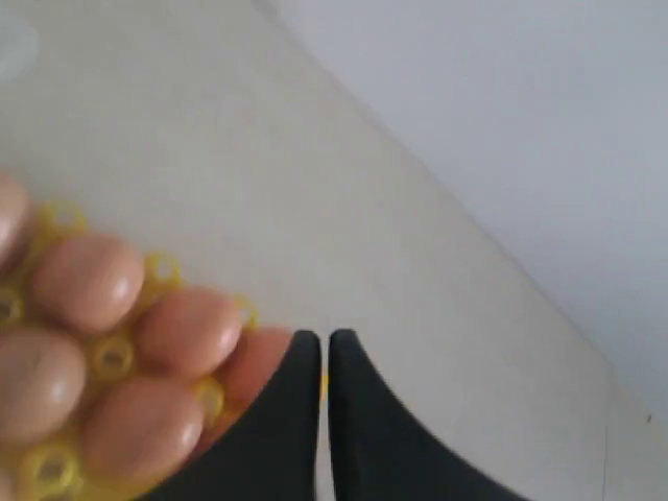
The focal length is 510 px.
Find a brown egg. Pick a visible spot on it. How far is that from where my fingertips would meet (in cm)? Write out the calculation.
Where the fingertips would meet: pixel (330, 365), depth ≈ 12.0 cm
Brown egg: pixel (43, 364), depth ≈ 17.3 cm
Forward = object depth - fingertip depth = 17.3 - 12.0 = 5.3 cm
Right of the fingertips ≈ -9.6 cm
Down from the fingertips ≈ 1.3 cm
Distance = √(forward² + right² + down²) = √(5.3² + (-9.6)² + 1.3²) = 11.0 cm
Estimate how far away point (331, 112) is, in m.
0.423
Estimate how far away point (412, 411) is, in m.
0.383
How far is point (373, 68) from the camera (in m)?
0.442
